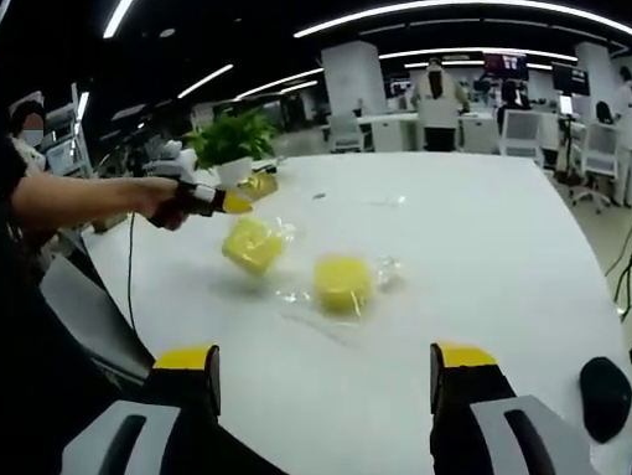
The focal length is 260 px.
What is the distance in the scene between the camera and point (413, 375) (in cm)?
23.4

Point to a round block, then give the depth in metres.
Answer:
[342, 283], 0.340 metres

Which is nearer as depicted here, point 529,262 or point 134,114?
point 529,262

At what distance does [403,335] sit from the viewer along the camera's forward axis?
0.938 feet

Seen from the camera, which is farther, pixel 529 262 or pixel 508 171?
pixel 508 171

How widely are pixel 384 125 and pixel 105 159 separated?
5.41m

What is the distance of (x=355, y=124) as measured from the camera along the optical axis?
11.235ft

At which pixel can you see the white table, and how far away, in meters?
(519, 262), 0.330 meters

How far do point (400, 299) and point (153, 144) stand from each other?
6.05 meters

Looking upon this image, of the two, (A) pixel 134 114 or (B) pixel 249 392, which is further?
(A) pixel 134 114

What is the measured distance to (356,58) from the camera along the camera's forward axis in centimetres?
474.0

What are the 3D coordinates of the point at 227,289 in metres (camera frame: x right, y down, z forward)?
(-0.160, 0.094, 0.448)

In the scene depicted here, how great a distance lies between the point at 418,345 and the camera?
26.7 cm

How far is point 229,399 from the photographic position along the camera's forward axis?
244 mm

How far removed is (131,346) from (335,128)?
3.79 meters

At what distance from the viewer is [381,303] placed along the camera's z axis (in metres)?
0.35

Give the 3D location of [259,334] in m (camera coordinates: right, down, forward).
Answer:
(-0.078, 0.132, 0.336)

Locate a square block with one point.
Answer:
(254,243)

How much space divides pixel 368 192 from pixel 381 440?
0.65 m

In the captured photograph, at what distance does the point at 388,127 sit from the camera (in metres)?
3.14
